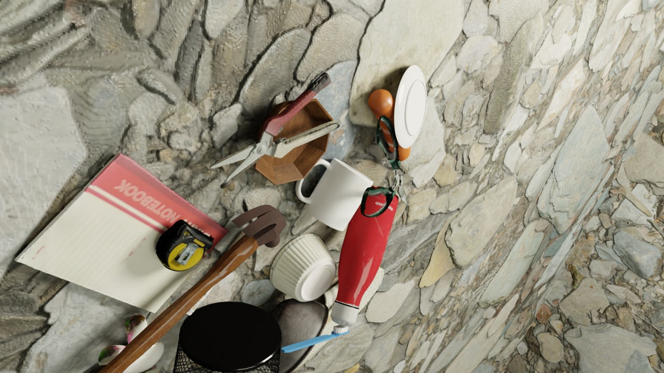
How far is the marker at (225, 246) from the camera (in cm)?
69.3
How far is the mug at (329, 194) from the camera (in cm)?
73.8
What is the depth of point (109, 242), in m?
0.57
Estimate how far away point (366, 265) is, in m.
0.78
